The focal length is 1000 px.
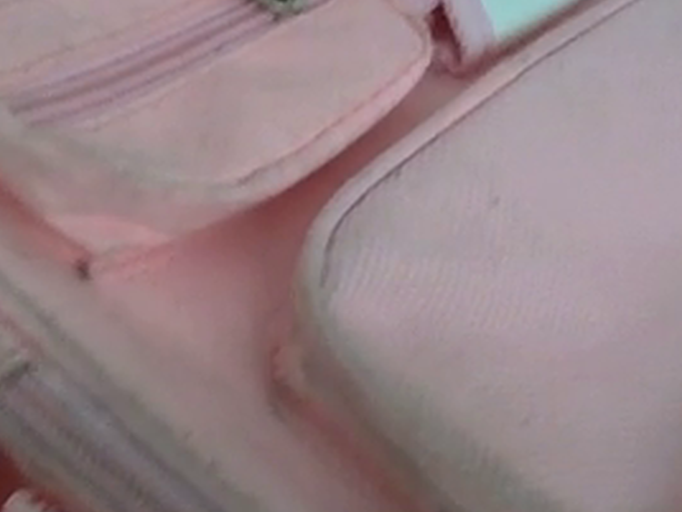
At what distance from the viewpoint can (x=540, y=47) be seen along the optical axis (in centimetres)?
24.2

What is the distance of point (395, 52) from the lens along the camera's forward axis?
23.4 cm

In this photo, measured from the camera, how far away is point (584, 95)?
0.239 metres

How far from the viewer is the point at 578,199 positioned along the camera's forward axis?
22.0 cm

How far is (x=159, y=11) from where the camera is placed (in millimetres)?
213

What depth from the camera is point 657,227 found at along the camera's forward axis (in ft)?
0.749

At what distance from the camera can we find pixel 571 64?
0.799 ft

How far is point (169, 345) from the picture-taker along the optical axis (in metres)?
0.176

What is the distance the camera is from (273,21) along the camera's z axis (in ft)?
0.743
